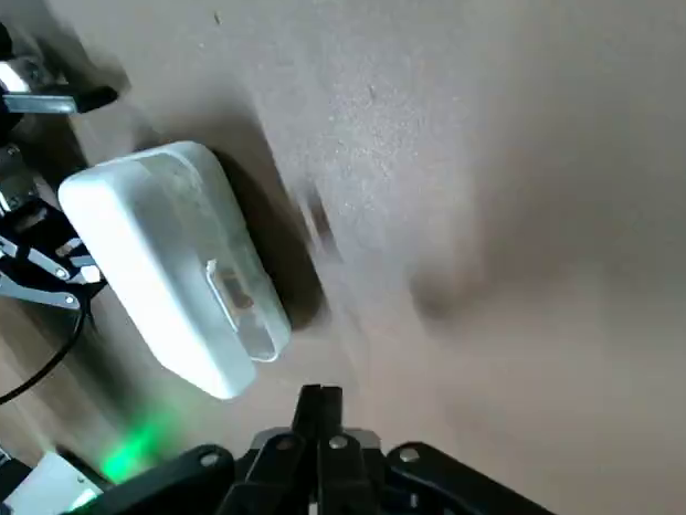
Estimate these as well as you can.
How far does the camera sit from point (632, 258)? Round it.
Around 12 cm
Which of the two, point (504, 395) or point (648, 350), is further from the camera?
Point (504, 395)
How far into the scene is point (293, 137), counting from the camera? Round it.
Around 16 cm
